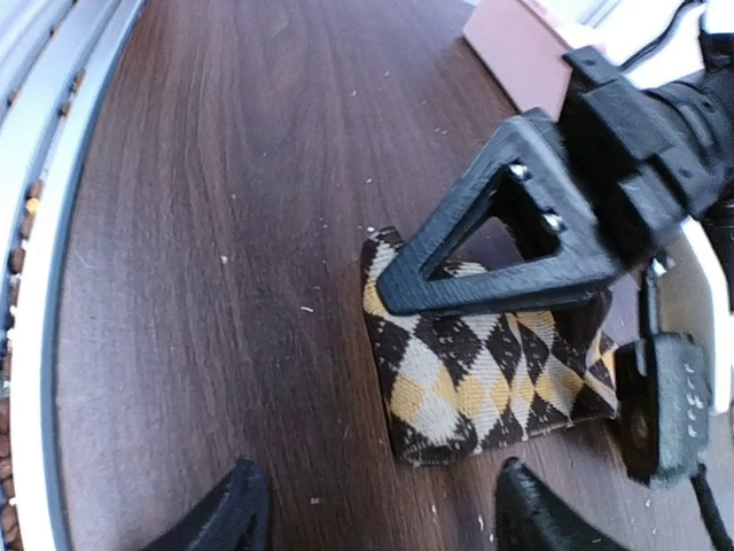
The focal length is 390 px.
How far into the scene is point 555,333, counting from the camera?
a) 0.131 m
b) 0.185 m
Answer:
b
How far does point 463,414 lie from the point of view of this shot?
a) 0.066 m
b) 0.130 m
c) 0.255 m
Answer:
b
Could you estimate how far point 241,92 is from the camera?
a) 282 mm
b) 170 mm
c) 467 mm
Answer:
b
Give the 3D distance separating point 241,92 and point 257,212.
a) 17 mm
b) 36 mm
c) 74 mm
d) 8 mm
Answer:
c
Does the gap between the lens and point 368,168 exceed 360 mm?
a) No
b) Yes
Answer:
a
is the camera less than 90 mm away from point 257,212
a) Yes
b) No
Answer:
b
